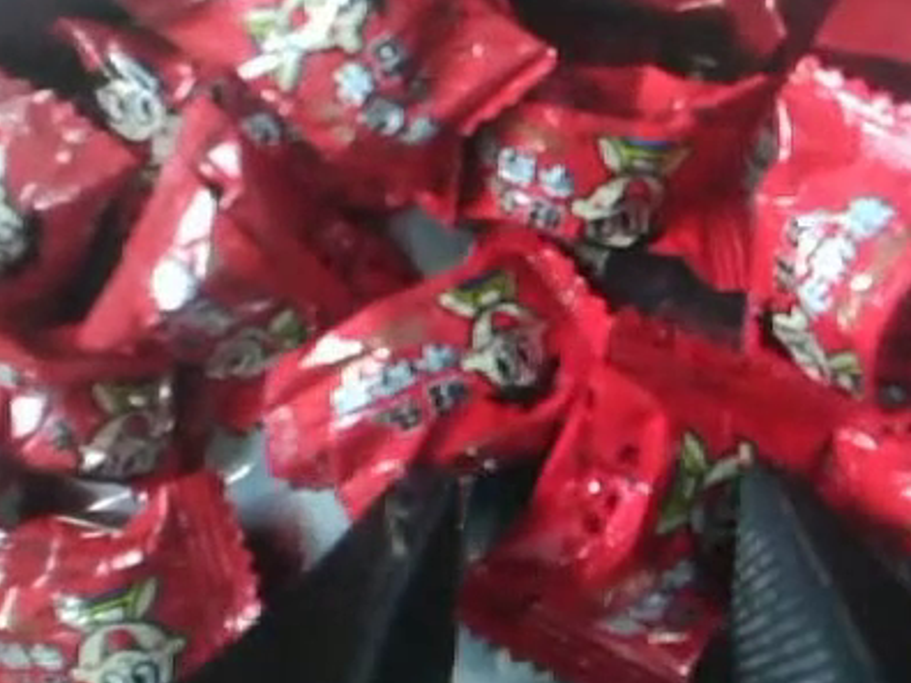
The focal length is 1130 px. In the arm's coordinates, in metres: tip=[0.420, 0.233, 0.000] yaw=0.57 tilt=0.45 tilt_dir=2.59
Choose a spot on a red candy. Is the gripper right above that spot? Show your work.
Red candy: pixel (95, 614)
Spot straight below the gripper: (602, 548)
Gap right in the picture ≈ -0.058 m
Gap up in the picture ≈ -0.010 m
Picture right, in the arm's axes = (cos(yaw), sin(yaw)) = (cos(0.57), sin(0.57)) = (0.842, 0.540)
Picture up, in the arm's axes = (-sin(yaw), cos(yaw)) = (-0.540, 0.842)
Move = gap right × picture right + gap up × picture up = -0.058 × (0.842, 0.540) + (-0.010) × (-0.540, 0.842) = (-0.043, -0.040) m
Goal = tip + move = (0.420, 0.233) + (-0.043, -0.040) = (0.377, 0.193) m
Length of the move = √((-0.043)² + (-0.040)²) = 0.059 m
Lined up (within 0.02 m)? 0.059 ≥ 0.02, so no
